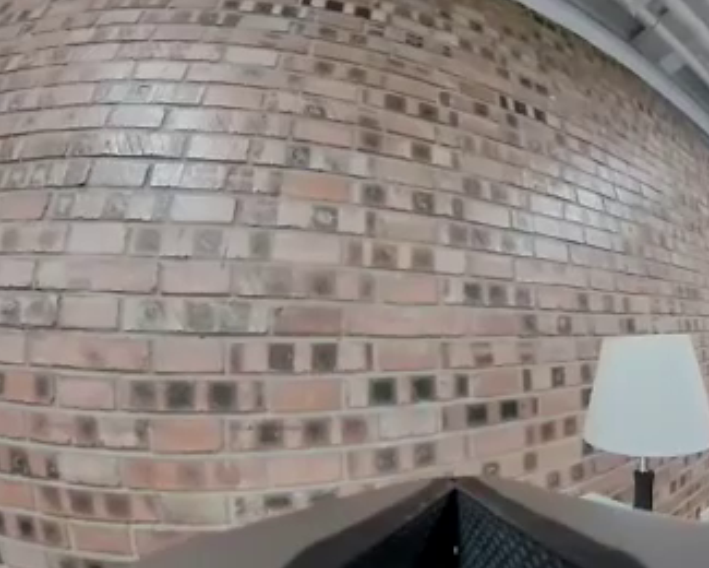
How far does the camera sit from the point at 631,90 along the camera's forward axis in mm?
967

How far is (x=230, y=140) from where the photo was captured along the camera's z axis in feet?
1.934

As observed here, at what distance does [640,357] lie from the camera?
354 millimetres

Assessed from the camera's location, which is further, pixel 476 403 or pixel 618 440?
pixel 476 403

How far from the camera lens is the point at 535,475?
546 millimetres

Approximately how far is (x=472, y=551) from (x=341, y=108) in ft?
2.377

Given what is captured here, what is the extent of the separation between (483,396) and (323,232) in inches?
16.75

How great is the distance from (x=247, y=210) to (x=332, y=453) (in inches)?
16.82

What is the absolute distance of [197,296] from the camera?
1.714 ft

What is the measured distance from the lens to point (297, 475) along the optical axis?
482 mm

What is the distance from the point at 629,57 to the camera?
102.6 centimetres

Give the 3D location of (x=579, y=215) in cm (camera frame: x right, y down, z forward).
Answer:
(57.4, -19.5, 72.2)

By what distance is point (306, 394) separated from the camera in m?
0.517

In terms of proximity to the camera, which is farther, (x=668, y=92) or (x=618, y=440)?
(x=668, y=92)

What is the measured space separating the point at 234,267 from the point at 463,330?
0.421 m

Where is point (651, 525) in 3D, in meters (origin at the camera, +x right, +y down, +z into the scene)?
(0.066, 0.056, 0.044)

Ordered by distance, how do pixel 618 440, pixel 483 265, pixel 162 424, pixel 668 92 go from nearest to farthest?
pixel 618 440 < pixel 162 424 < pixel 483 265 < pixel 668 92

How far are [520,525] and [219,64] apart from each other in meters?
0.823

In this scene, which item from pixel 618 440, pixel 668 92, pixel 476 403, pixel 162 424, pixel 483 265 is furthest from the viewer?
pixel 668 92

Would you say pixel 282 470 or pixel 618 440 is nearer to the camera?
pixel 618 440

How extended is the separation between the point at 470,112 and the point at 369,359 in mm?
621

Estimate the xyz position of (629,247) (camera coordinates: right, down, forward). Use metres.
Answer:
(0.787, -0.125, 0.745)

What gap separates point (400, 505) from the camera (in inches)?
3.20
